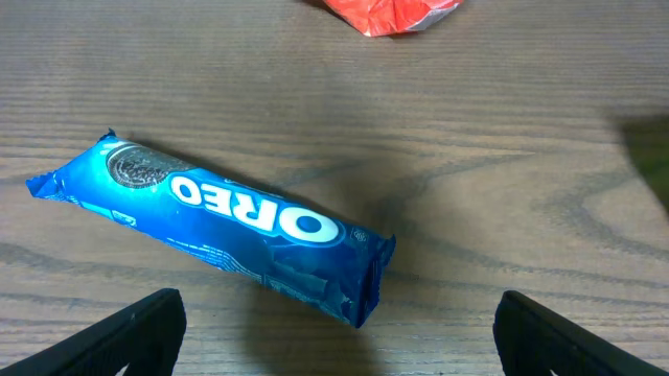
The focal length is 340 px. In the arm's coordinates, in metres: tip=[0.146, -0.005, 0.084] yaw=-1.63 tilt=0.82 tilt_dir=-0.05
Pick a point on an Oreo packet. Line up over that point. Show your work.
Oreo packet: pixel (317, 257)
Where the gripper would land: (335, 311)
Gap right in the picture ≈ -0.008 m
Gap up in the picture ≈ 0.024 m
Picture right, in the arm's axes = (cos(yaw), sin(yaw)) = (cos(-1.63), sin(-1.63)) = (-0.059, -0.998)
Picture up, in the arm's axes = (-sin(yaw), cos(yaw)) = (0.998, -0.059)
Move = gap right × picture right + gap up × picture up = -0.008 × (-0.059, -0.998) + 0.024 × (0.998, -0.059) = (0.024, 0.007) m
New position = tip + move = (0.146, -0.005) + (0.024, 0.007) = (0.170, 0.002) m
Length of the move = √(0.024² + 0.007²) = 0.025 m
Lined up to begin with (within 0.02 m)? 0.025 ≥ 0.02, so no
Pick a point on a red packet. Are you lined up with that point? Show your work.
Red packet: pixel (382, 17)
Where the gripper would land: (335, 311)
Gap right in the picture ≈ 0.033 m
Gap up in the picture ≈ 0.195 m
Picture right, in the arm's axes = (cos(yaw), sin(yaw)) = (cos(-1.63), sin(-1.63)) = (-0.059, -0.998)
Picture up, in the arm's axes = (-sin(yaw), cos(yaw)) = (0.998, -0.059)
Move = gap right × picture right + gap up × picture up = 0.033 × (-0.059, -0.998) + 0.195 × (0.998, -0.059) = (0.193, -0.044) m
New position = tip + move = (0.146, -0.005) + (0.193, -0.044) = (0.339, -0.049) m
Length of the move = √(0.193² + (-0.044)²) = 0.198 m
Lined up (within 0.02 m)? 0.198 ≥ 0.02, so no
